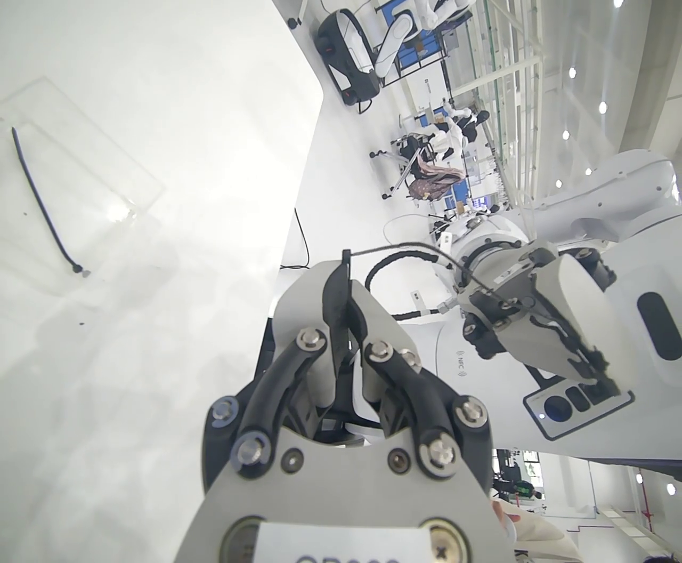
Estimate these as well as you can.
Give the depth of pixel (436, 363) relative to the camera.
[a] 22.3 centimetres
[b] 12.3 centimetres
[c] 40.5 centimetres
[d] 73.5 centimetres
c
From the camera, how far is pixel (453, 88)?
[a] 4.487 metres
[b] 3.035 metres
a
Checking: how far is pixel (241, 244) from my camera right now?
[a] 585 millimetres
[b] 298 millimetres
b
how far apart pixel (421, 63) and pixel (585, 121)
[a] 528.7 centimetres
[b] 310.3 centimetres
b
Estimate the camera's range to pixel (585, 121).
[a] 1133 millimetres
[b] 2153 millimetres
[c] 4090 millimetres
c
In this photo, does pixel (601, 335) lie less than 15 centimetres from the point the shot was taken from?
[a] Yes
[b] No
a
